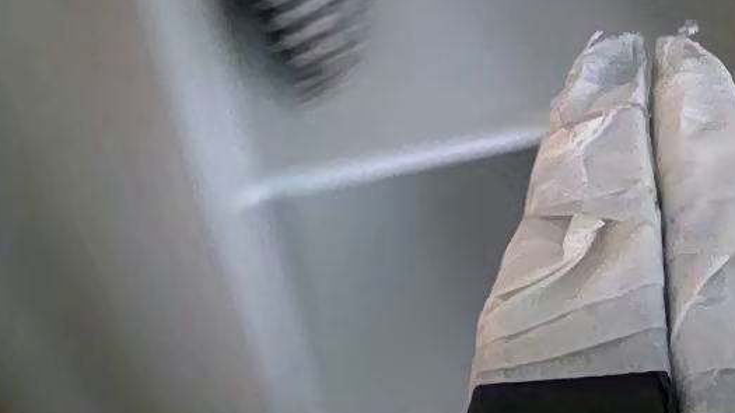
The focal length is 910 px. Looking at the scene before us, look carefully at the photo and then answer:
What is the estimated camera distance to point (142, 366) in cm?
64.4

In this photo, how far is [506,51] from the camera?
0.81 meters

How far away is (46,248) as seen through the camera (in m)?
0.56

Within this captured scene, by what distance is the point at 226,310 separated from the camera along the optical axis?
24.96 inches

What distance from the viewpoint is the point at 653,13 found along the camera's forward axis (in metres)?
0.82

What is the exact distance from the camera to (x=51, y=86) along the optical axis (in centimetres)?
48.8

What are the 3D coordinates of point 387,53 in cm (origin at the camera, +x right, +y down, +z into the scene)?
(2.0, -13.9, 82.7)

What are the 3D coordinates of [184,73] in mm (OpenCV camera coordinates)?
(-93, -71, 501)

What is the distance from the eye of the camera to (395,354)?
1.13 m

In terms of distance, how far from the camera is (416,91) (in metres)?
0.79

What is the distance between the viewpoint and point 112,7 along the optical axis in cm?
46.7
